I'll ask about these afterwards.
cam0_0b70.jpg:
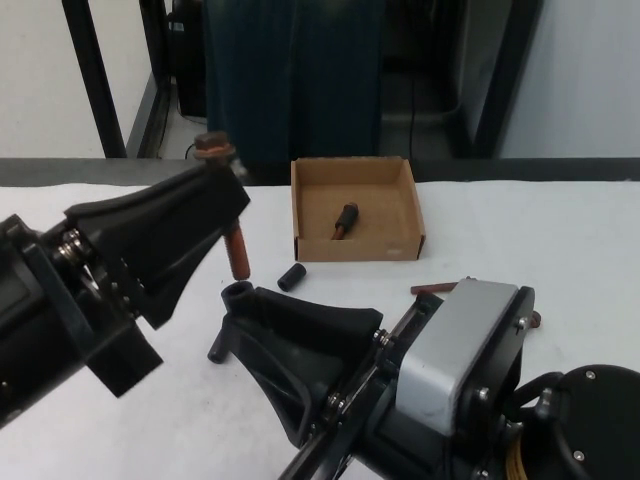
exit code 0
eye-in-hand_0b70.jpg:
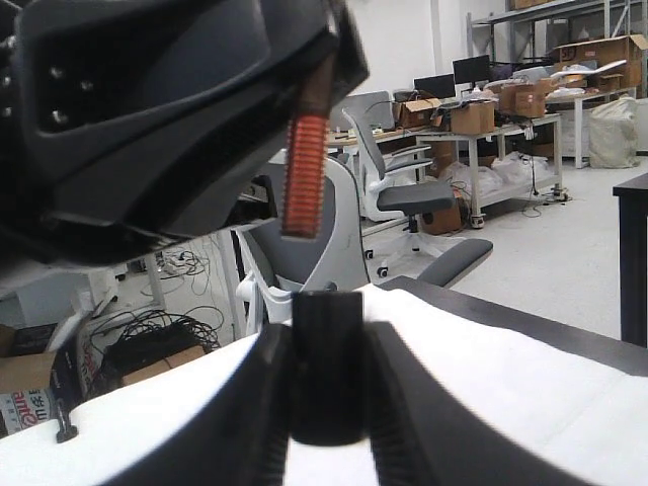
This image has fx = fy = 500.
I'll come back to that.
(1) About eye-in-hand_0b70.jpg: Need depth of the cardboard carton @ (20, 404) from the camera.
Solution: roughly 1.71 metres
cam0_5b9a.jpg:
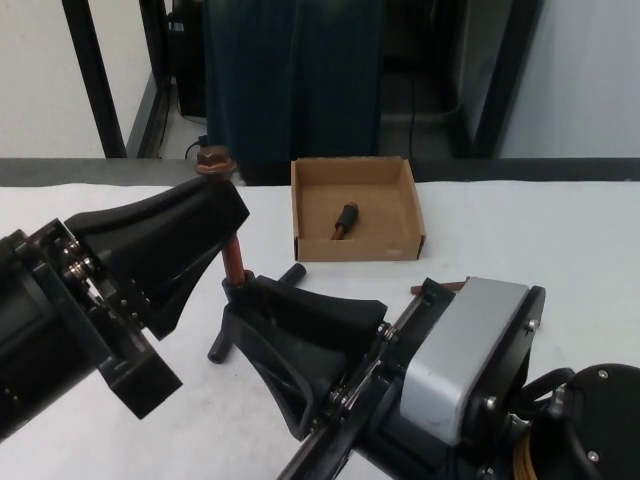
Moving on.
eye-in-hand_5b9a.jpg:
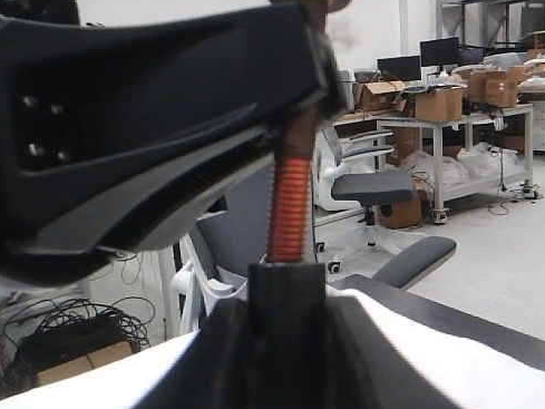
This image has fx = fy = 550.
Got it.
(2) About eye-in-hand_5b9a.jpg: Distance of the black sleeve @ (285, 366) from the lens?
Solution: roughly 0.11 metres
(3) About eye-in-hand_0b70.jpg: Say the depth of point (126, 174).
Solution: roughly 0.11 metres
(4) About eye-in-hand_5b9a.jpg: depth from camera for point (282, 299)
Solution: roughly 0.11 metres
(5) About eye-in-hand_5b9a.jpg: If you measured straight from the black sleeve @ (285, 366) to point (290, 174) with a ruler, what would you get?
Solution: roughly 0.04 metres
